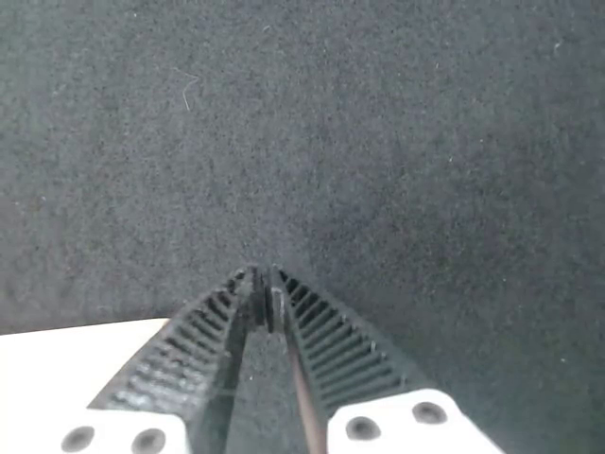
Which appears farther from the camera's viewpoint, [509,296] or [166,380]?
[509,296]

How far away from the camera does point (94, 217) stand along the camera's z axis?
0.529 feet

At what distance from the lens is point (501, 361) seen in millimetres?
141

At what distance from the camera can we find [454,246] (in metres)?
0.14

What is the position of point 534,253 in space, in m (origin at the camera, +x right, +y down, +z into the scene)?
(0.078, 0.012, 0.141)

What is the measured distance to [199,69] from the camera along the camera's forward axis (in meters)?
0.16

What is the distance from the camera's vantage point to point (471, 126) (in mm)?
145

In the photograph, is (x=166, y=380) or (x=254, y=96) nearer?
(x=166, y=380)

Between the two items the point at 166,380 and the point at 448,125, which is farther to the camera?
the point at 448,125

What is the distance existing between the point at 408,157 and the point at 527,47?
5.3 centimetres

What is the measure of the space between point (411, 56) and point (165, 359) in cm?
12.3

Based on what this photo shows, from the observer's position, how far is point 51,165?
6.46 inches

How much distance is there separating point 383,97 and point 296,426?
117mm

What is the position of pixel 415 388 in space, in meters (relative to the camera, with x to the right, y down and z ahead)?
(0.023, 0.033, 0.084)

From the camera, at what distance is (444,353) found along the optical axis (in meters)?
0.14

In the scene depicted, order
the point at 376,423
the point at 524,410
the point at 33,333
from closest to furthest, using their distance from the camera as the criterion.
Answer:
the point at 376,423 < the point at 524,410 < the point at 33,333

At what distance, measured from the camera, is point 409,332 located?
145 millimetres

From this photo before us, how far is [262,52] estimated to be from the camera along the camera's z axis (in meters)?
0.15

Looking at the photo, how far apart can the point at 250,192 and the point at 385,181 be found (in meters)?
0.05

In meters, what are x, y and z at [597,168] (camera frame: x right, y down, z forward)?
(0.097, -0.016, 0.139)

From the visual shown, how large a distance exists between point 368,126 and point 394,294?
0.192 feet

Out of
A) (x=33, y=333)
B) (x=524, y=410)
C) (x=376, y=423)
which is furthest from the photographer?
(x=33, y=333)

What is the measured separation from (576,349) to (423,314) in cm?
4.8
